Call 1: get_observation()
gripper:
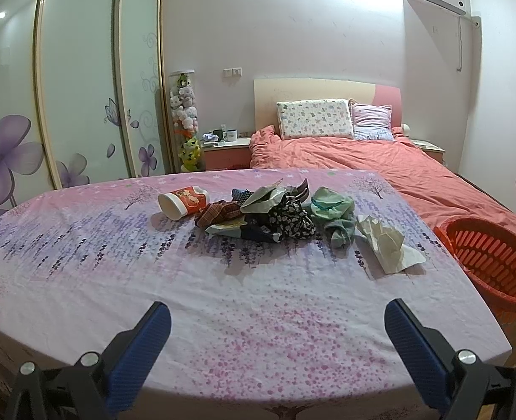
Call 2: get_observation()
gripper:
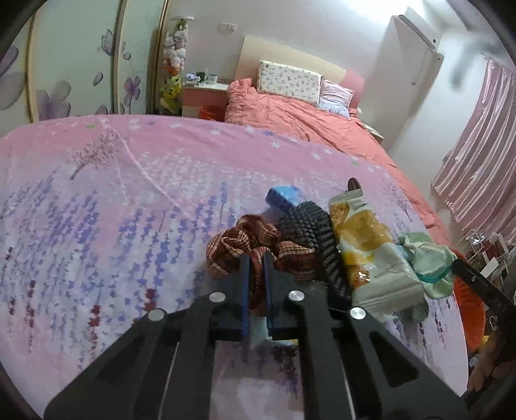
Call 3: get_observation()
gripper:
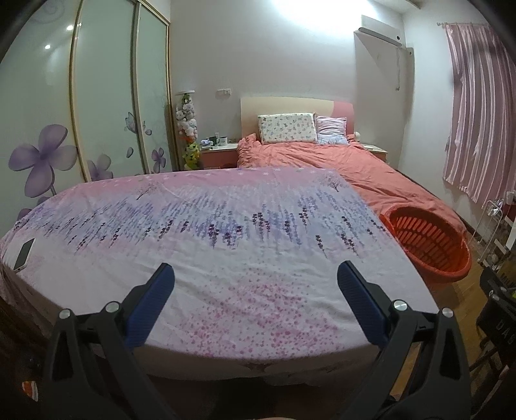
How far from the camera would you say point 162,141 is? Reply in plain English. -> Point 162,141 has a depth from the camera of 79.5 inches.
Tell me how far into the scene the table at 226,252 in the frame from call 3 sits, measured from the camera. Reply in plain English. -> Relative to the camera, the table at 226,252 in the frame from call 3 sits at a depth of 12.6 inches.
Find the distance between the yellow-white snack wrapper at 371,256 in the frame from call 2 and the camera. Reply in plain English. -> From the look of it, the yellow-white snack wrapper at 371,256 in the frame from call 2 is 5.1 inches from the camera.
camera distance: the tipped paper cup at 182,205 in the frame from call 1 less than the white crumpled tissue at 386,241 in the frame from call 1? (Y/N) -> N
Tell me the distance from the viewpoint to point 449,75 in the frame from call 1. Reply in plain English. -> Point 449,75 in the frame from call 1 sits 84.0 inches from the camera.
